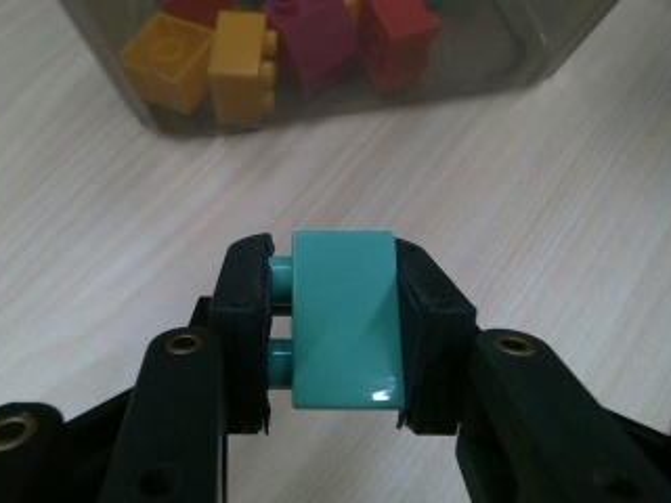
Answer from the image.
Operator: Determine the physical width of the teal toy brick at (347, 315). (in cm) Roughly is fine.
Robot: Approximately 2 centimeters.
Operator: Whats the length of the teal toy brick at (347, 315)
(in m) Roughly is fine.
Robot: Approximately 0.03 meters.
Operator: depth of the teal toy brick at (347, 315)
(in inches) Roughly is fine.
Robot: Approximately 3 inches.
